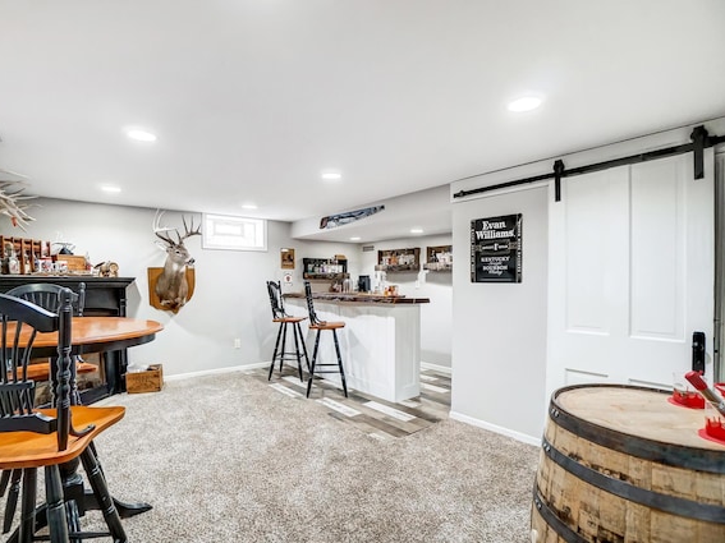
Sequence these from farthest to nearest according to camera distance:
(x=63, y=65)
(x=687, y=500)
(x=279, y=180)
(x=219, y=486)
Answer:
(x=279, y=180)
(x=219, y=486)
(x=63, y=65)
(x=687, y=500)

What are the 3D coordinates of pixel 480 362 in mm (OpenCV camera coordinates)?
(1028, 796, 3248)

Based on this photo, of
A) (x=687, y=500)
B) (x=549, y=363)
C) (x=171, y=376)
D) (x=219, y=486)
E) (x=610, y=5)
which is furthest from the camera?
(x=171, y=376)

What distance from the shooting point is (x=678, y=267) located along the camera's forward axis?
2.23 metres

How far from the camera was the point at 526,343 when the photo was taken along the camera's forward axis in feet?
9.67

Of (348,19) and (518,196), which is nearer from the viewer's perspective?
(348,19)

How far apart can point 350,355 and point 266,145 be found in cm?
273

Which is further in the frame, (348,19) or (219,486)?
(219,486)

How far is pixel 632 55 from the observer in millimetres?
1524

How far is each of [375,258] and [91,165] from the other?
4.51 meters

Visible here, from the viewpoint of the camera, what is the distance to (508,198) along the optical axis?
3072mm

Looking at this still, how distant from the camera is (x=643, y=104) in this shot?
195cm

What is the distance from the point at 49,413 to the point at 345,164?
236 cm

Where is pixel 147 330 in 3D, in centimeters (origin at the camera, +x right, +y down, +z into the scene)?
(-101, 28, 171)

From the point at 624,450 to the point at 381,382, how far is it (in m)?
3.28

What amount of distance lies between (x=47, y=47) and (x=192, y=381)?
4.07 metres

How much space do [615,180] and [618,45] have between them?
4.17 feet

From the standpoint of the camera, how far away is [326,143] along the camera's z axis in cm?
251

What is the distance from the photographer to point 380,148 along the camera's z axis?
8.58 ft

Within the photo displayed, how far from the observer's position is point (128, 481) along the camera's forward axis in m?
2.33

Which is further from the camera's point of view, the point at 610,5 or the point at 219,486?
the point at 219,486

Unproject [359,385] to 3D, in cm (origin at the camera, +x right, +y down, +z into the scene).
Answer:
(-3, 133, 429)

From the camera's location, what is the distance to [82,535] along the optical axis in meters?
1.43
